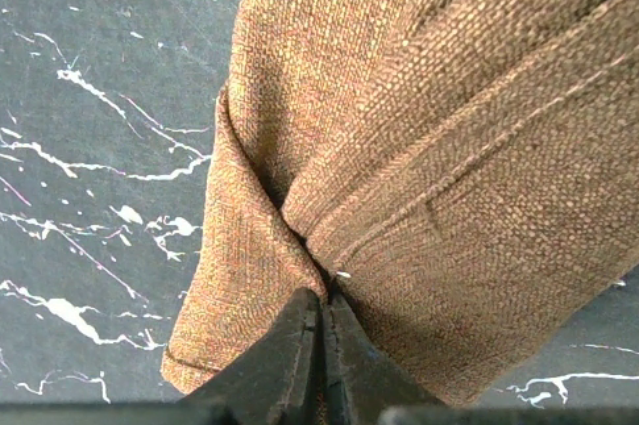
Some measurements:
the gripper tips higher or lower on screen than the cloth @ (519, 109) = lower
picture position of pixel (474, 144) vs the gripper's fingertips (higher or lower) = higher
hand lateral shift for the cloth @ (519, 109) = right by 3 cm
